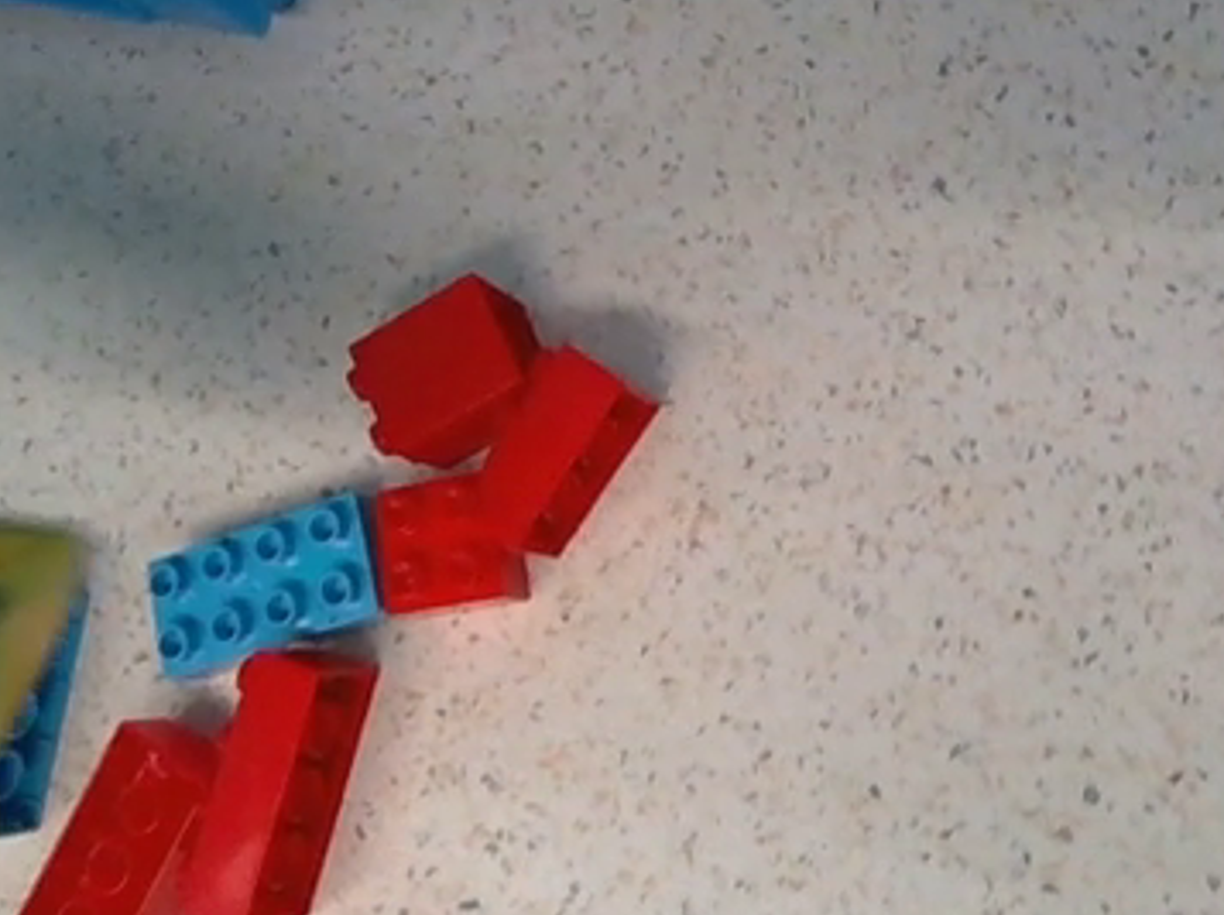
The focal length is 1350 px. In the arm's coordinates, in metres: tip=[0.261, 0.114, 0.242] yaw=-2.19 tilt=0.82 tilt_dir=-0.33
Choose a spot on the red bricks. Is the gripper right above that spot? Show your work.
Red bricks: at (437, 368)
Spot straight below the gripper: (949, 720)
Gap right in the image ≈ -0.114 m
Gap up in the image ≈ 0.084 m
Image right, in the arm's axes = (cos(yaw), sin(yaw)) = (cos(-2.19), sin(-2.19)) = (-0.580, -0.814)
Image up, in the arm's axes = (-sin(yaw), cos(yaw)) = (0.814, -0.580)
Move = gap right · image right + gap up · image up = -0.114 · (-0.580, -0.814) + 0.084 · (0.814, -0.580) = (0.134, 0.044) m
New position = tip + move = (0.261, 0.114) + (0.134, 0.044) = (0.395, 0.158) m
Distance to move = √(0.134² + 0.044²) = 0.141 m
Lined up (within 0.02 m)? 0.141 ≥ 0.02, so no
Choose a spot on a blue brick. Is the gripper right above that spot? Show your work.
Blue brick: at (258, 584)
Spot straight below the gripper: (949, 720)
Gap right in the image ≈ -0.168 m
Gap up in the image ≈ 0.035 m
Image right, in the arm's axes = (cos(yaw), sin(yaw)) = (cos(-2.19), sin(-2.19)) = (-0.580, -0.814)
Image up, in the arm's axes = (-sin(yaw), cos(yaw)) = (0.814, -0.580)
Move = gap right · image right + gap up · image up = -0.168 · (-0.580, -0.814) + 0.035 · (0.814, -0.580) = (0.126, 0.116) m
New position = tip + move = (0.261, 0.114) + (0.126, 0.116) = (0.387, 0.230) m
Distance to move = √(0.126² + 0.116²) = 0.171 m
Lined up (within 0.02 m)? 0.171 ≥ 0.02, so no
